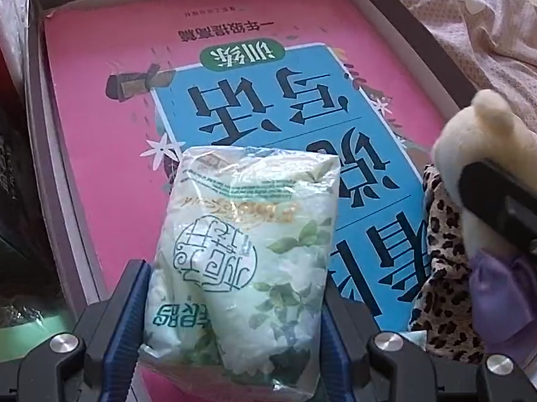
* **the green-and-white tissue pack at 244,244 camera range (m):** 0.104
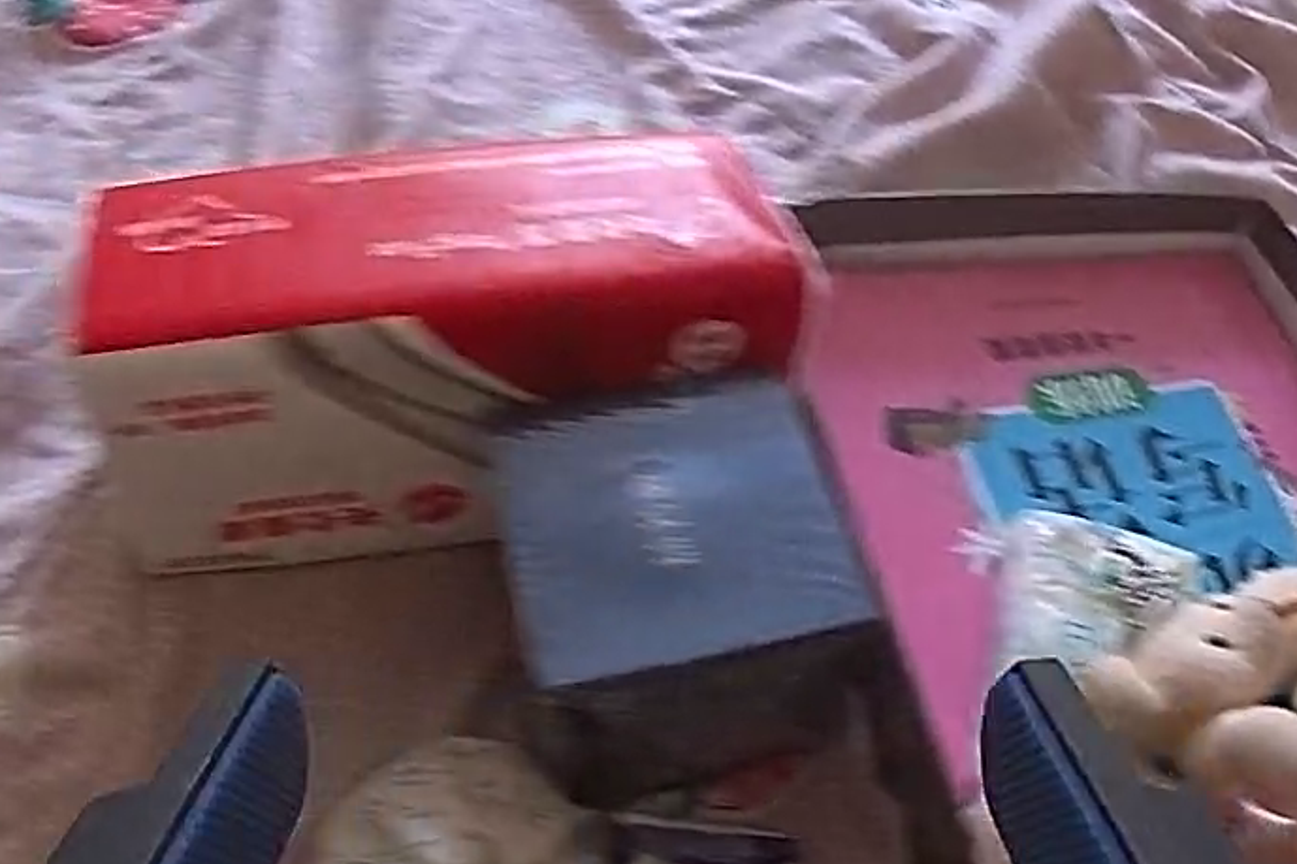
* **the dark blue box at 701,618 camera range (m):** 0.235
